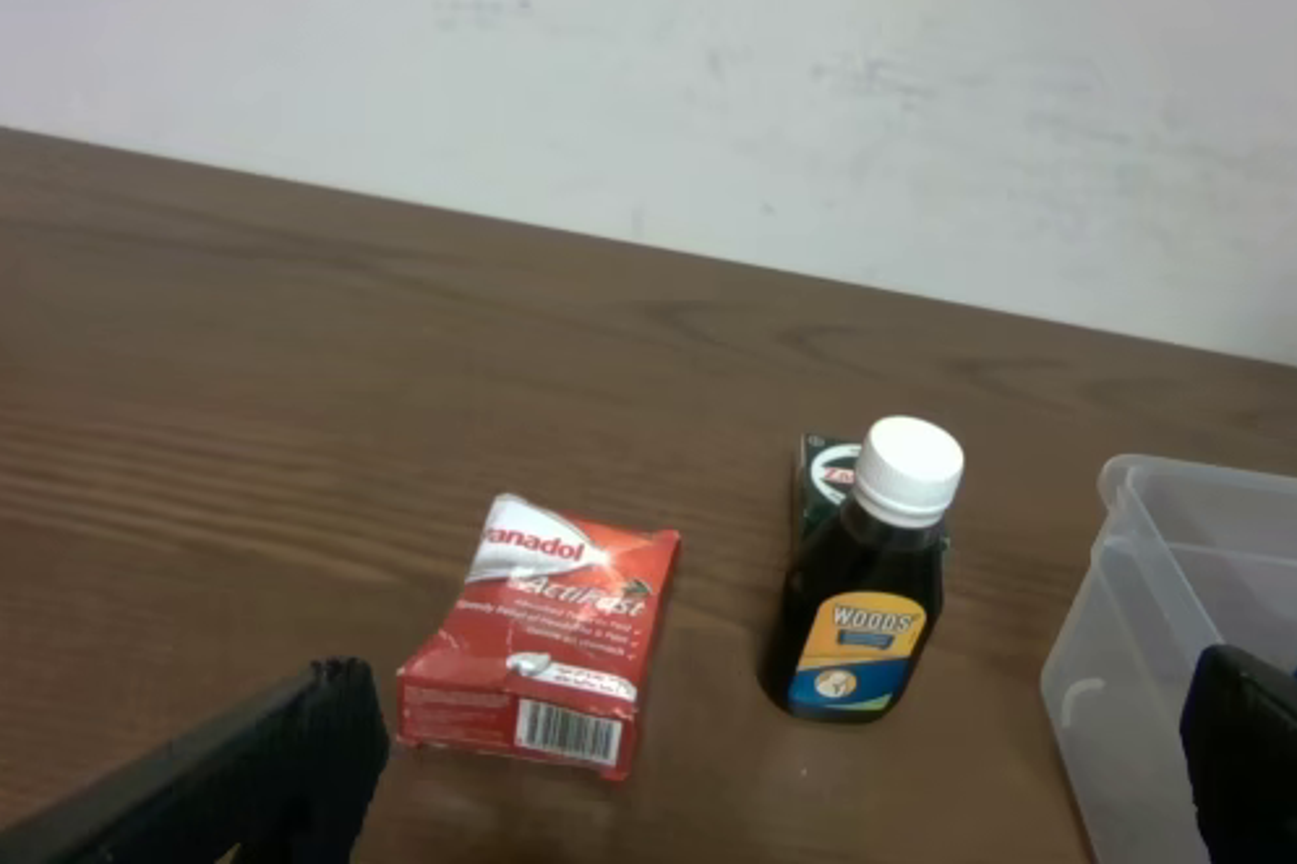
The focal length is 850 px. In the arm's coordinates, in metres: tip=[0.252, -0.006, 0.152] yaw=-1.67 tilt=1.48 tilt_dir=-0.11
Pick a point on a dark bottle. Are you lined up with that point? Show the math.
Dark bottle: pixel (865, 578)
Going straight down, the gripper lands: below the image
Offset right in the image ≈ 0.052 m
Offset up in the image ≈ 0.129 m
Image right, in the arm's axes = (cos(yaw), sin(yaw)) = (cos(-1.67), sin(-1.67)) = (-0.099, -0.995)
Image up, in the arm's axes = (-sin(yaw), cos(yaw)) = (0.995, -0.099)
Move = offset right × image right + offset up × image up = 0.052 × (-0.099, -0.995) + 0.129 × (0.995, -0.099) = (0.123, -0.065) m
Goal = tip + move = (0.252, -0.006) + (0.123, -0.065) = (0.375, -0.071) m
Length of the move = √(0.123² + (-0.065)²) = 0.139 m
Lined up (within 0.02 m)? 0.139 ≥ 0.02, so no
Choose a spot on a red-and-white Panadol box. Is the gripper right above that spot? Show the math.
Red-and-white Panadol box: pixel (523, 679)
Going straight down, the gripper lands: below the image
Offset right in the image ≈ -0.042 m
Offset up in the image ≈ 0.103 m
Image right, in the arm's axes = (cos(yaw), sin(yaw)) = (cos(-1.67), sin(-1.67)) = (-0.099, -0.995)
Image up, in the arm's axes = (-sin(yaw), cos(yaw)) = (0.995, -0.099)
Move = offset right × image right + offset up × image up = -0.042 × (-0.099, -0.995) + 0.103 × (0.995, -0.099) = (0.107, 0.032) m
Goal = tip + move = (0.252, -0.006) + (0.107, 0.032) = (0.359, 0.026) m
Length of the move = √(0.107² + 0.032²) = 0.112 m
Lined up (within 0.02 m)? 0.112 ≥ 0.02, so no
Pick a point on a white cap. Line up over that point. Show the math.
White cap: pixel (909, 463)
Going straight down, the gripper lands: below the image
Offset right in the image ≈ 0.056 m
Offset up in the image ≈ 0.136 m
Image right, in the arm's axes = (cos(yaw), sin(yaw)) = (cos(-1.67), sin(-1.67)) = (-0.099, -0.995)
Image up, in the arm's axes = (-sin(yaw), cos(yaw)) = (0.995, -0.099)
Move = offset right × image right + offset up × image up = 0.056 × (-0.099, -0.995) + 0.136 × (0.995, -0.099) = (0.130, -0.069) m
Goal = tip + move = (0.252, -0.006) + (0.130, -0.069) = (0.382, -0.075) m
Length of the move = √(0.130² + (-0.069)²) = 0.147 m
Lined up to begin with (within 0.02 m)? 0.147 ≥ 0.02, so no
